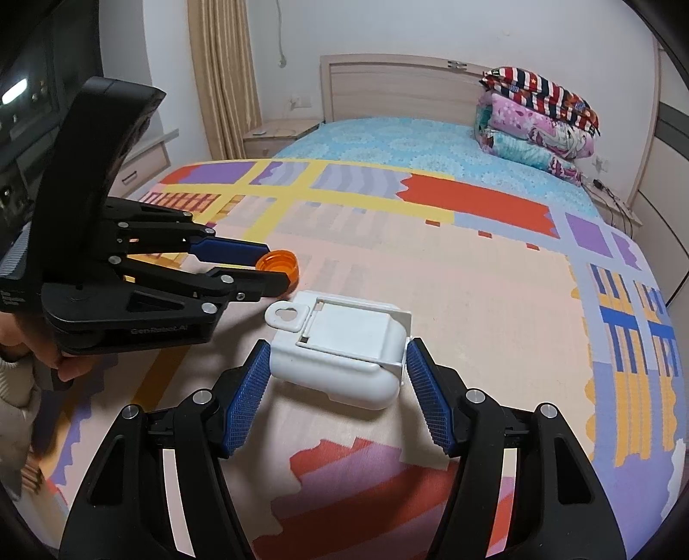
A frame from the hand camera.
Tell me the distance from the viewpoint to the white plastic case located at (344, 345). 111 millimeters
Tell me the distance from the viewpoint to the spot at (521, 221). 226 millimeters
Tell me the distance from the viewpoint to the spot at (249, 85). 1466 millimeters
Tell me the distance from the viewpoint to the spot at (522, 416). 65 millimeters
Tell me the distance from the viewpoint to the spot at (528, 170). 953 millimeters
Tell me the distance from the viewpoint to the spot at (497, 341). 148 millimeters
